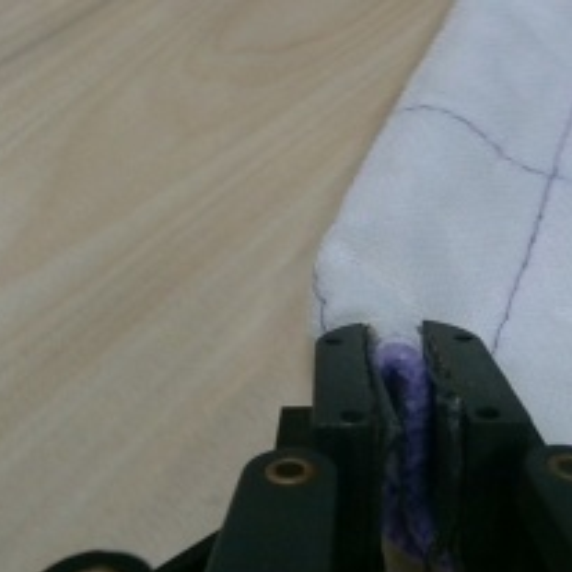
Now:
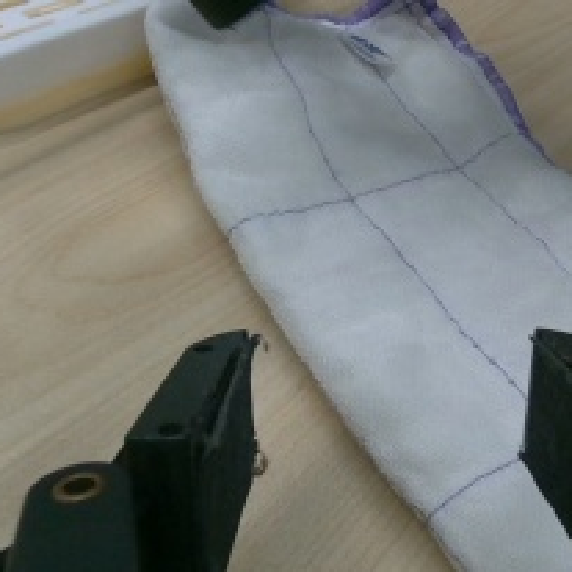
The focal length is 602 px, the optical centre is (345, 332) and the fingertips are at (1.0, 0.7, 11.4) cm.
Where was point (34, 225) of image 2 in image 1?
[188, 11]
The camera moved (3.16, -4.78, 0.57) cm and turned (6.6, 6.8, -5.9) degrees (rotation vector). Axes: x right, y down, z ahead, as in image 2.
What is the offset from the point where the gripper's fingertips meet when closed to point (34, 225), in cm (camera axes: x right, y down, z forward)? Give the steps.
In image 1: (188, 11)
Lens distortion: small
With the camera's turn undone = (188, 11) rotated by (-6.6, -6.8, 5.9) degrees = (150, 69)
Disparity in y = 69 − 225 = -156 px
Pixels from centre = 69 − 332 = -263 px
Depth = (focal length × move down − pixels from centre × move ahead) / disparity = (602 × (-4.78) − (-263) × 0.57) / (-156) = (-2877.56 − (-149.91)) / (-156) = -2727.65 / (-156) = 17.5 cm
Right of the camera = (x − centre x) × depth / focal length = (34 − 345) × 17.5 / 602 = -9.0 cm
Down from the camera = (y − centre y) × depth / focal length = (225 − 332) × 17.5 / 602 = -3.1 cm
Offset = (right, down, depth) − fingertips = (-9.0, -3.1, 17.5) − (1.0, 0.7, 11.4) = (-10.0, -3.8, 6.1) cm
Between the fingers? no
